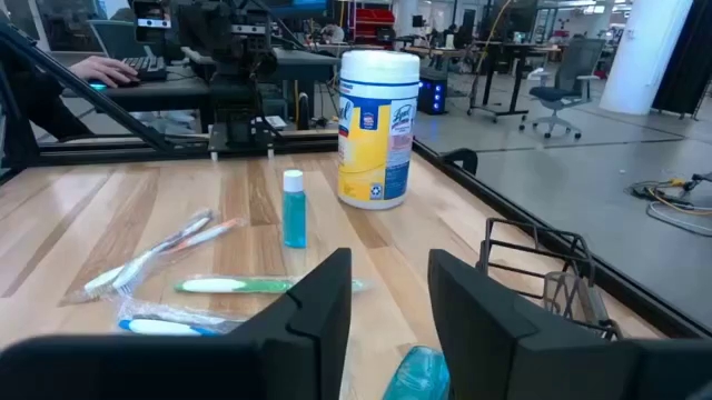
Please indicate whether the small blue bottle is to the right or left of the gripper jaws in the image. Left
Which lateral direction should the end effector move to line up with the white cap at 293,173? Left
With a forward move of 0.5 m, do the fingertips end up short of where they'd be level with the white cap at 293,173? No
